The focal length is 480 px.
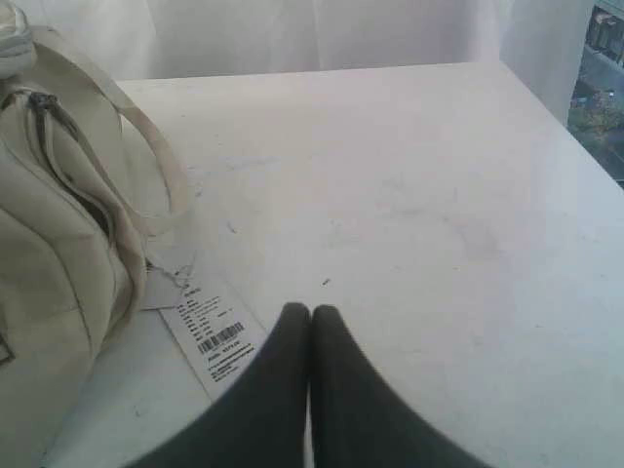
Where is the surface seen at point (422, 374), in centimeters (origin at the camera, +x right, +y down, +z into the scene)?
(6.5, 9.4, 28.1)

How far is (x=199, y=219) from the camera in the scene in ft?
1.384

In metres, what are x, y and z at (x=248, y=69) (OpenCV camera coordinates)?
(-0.100, -0.226, 0.763)

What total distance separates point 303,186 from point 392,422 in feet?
1.277

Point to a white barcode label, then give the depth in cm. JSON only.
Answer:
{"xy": [210, 331], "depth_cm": 31.1}

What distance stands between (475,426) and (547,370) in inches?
2.30

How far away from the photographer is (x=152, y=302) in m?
0.333

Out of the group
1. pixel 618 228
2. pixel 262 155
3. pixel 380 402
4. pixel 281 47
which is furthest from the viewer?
pixel 281 47

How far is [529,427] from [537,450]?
12 millimetres

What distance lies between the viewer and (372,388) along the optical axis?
8.1cm

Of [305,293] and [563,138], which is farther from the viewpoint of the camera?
[563,138]

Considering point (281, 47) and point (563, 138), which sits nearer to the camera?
point (563, 138)

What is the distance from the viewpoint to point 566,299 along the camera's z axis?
0.318m

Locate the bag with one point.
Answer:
[50,253]

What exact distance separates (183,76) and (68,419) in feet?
1.989

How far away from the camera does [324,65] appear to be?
75.7cm

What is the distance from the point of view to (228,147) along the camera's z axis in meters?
0.530

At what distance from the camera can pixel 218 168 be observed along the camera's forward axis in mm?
496

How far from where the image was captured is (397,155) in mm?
488
